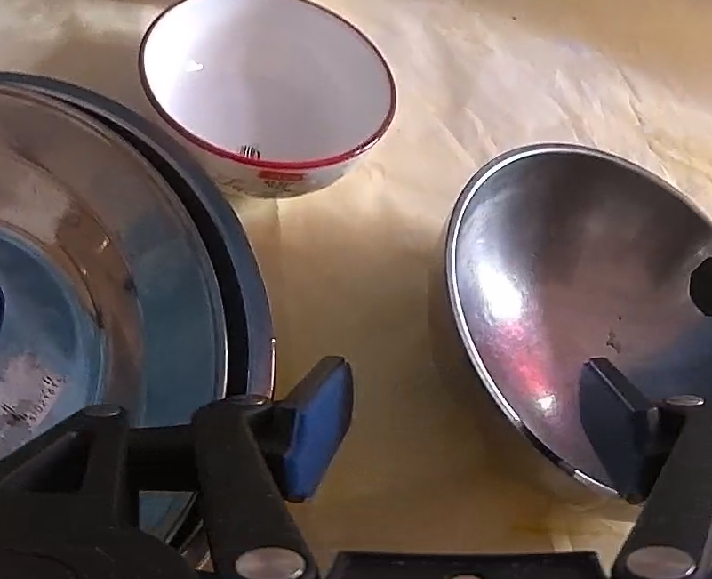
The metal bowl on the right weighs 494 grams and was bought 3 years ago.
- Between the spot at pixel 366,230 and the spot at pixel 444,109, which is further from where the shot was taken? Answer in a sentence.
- The spot at pixel 444,109 is the more distant one.
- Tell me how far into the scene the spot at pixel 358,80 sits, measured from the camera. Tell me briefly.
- 9.2in.
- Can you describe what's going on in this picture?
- A black gripper with two fingers reaches over a yellowish, slightly wrinkled surface. Round, shiny metal dishes sit on the left, a white bowl with a red rim is at the top, and a shiny metal bowl is on the right.
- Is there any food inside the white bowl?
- No, it looks empty.
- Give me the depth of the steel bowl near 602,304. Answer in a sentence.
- The depth is 8.1in.
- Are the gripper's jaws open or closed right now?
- The gripper is open, with its two fingers spread well apart.
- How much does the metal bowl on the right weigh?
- The metal bowl on the right weighs 494 grams.
